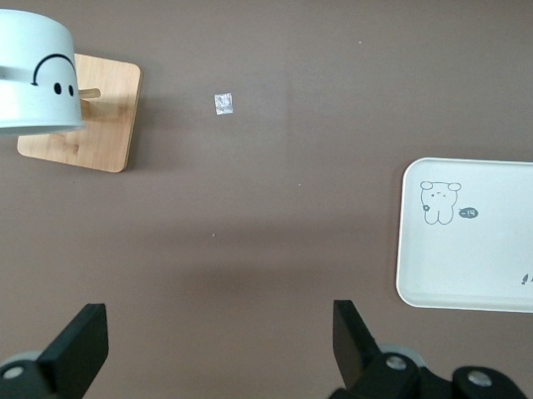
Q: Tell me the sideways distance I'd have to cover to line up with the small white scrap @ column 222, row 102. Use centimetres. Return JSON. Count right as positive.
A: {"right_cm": -2.6}
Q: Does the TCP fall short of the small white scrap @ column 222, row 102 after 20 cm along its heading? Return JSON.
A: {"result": true}
